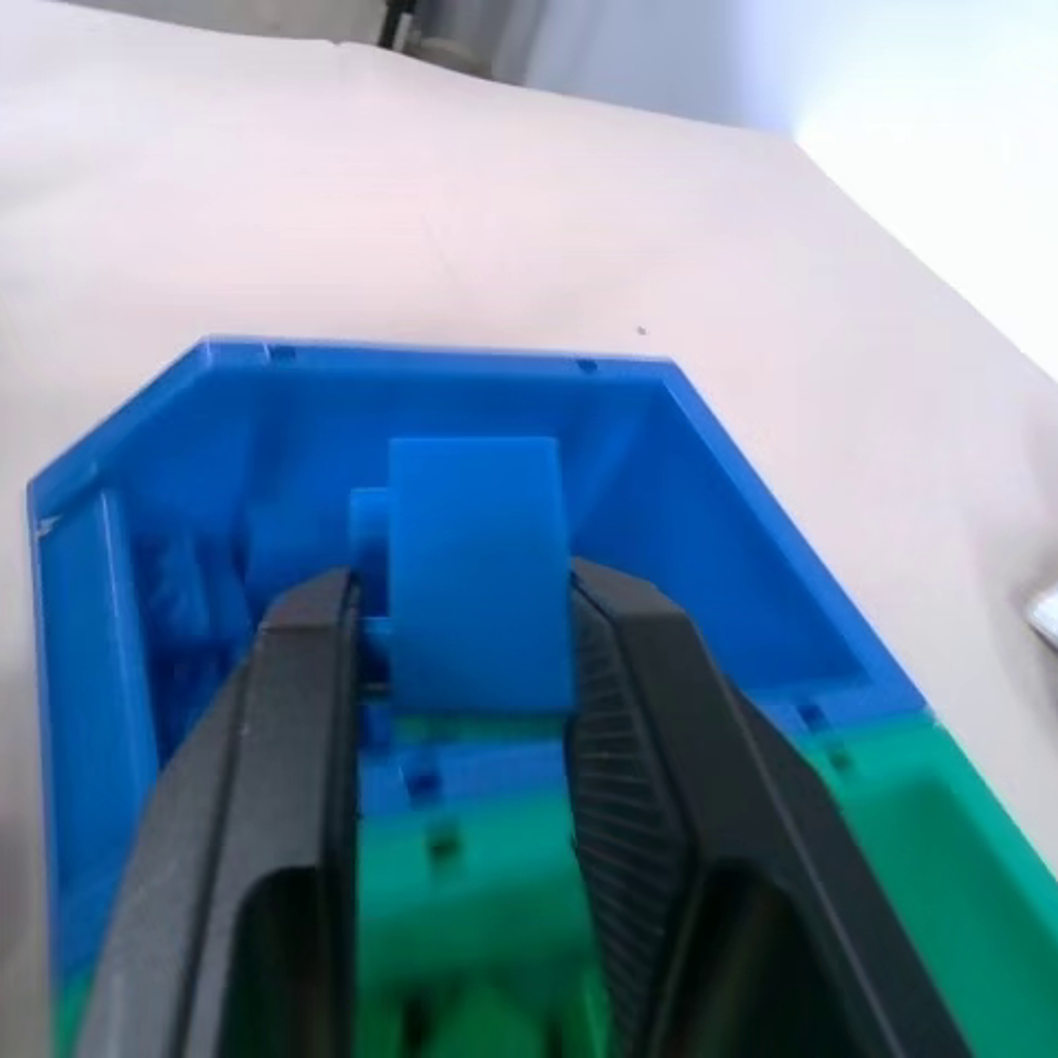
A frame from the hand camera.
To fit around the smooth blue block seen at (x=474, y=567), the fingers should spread 1.8 cm.
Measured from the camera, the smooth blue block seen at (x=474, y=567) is 8.8 cm away.
